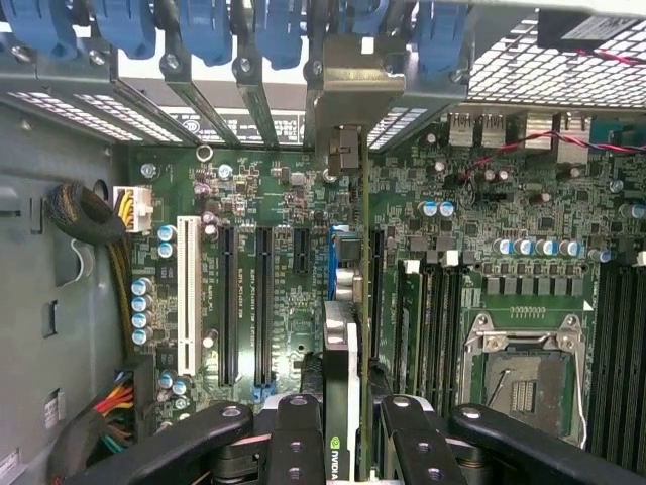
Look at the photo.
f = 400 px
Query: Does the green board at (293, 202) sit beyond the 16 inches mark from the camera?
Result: no
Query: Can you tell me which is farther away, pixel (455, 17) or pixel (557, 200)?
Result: pixel (557, 200)
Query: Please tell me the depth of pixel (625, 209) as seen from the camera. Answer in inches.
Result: 9.2
